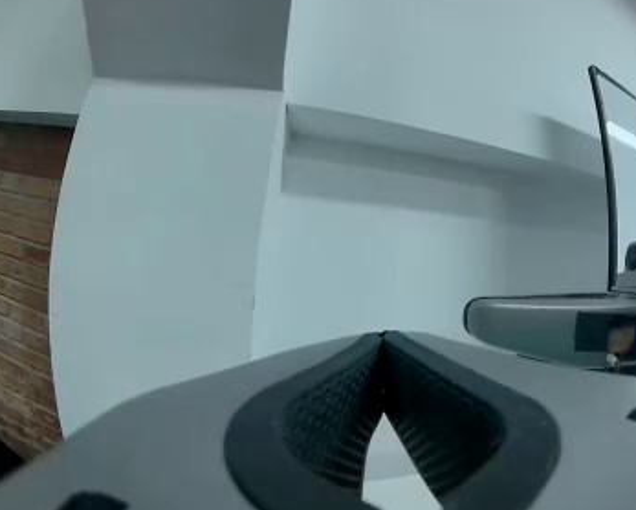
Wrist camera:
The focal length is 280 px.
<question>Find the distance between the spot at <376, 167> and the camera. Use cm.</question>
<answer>The distance from the camera to the spot at <376, 167> comes out to 64.8 centimetres.</answer>
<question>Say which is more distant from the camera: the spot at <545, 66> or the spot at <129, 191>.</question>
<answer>Seen from the camera, of the spot at <545, 66> and the spot at <129, 191> the further one is the spot at <545, 66>.</answer>
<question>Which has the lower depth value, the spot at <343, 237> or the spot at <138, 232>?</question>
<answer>Depth-wise, of the spot at <343, 237> and the spot at <138, 232>, the nearer is the spot at <138, 232>.</answer>
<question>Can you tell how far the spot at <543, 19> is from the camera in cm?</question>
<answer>Seen from the camera, the spot at <543, 19> lies at a depth of 52.0 centimetres.</answer>
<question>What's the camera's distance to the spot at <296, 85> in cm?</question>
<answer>The depth of the spot at <296, 85> is 47.7 centimetres.</answer>
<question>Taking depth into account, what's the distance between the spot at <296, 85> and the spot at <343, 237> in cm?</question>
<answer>The spot at <296, 85> and the spot at <343, 237> are 35.2 centimetres apart.</answer>
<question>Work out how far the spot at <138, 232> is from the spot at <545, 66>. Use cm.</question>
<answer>The spot at <545, 66> lies at a distance from the spot at <138, 232> of about 110.1 centimetres.</answer>
